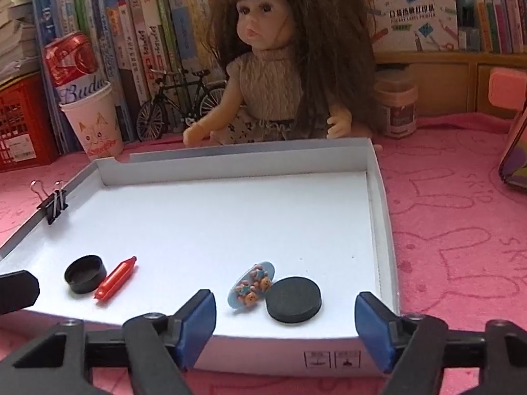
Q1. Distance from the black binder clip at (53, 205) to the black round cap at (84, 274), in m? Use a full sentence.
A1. The vector from the black round cap at (84, 274) to the black binder clip at (53, 205) has a length of 0.107 metres.

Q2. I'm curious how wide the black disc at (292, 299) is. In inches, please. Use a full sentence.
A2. A grasp on the black disc at (292, 299) requires a jaw opening of about 1.3 inches.

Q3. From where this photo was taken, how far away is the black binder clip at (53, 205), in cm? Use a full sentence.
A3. The z-distance from the camera to the black binder clip at (53, 205) is 31.5 centimetres.

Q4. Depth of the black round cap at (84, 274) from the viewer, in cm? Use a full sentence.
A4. Along the camera's viewing axis, the black round cap at (84, 274) is 25.5 centimetres out.

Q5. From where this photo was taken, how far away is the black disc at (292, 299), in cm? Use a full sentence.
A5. The range from the camera to the black disc at (292, 299) is 22.1 centimetres.

